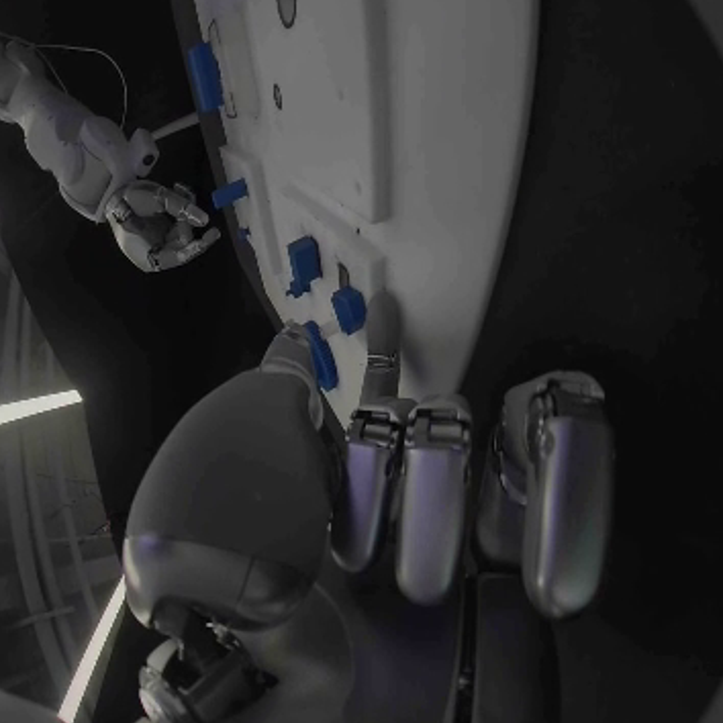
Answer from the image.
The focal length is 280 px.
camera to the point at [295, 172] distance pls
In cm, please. 15.4 centimeters
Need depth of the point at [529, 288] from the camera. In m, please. 0.078 meters
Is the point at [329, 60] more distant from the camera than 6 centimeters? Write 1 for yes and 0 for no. 1
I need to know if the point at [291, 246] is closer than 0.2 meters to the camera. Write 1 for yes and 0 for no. 1
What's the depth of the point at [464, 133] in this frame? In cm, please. 6.8 centimeters
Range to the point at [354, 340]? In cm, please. 19.6 centimeters
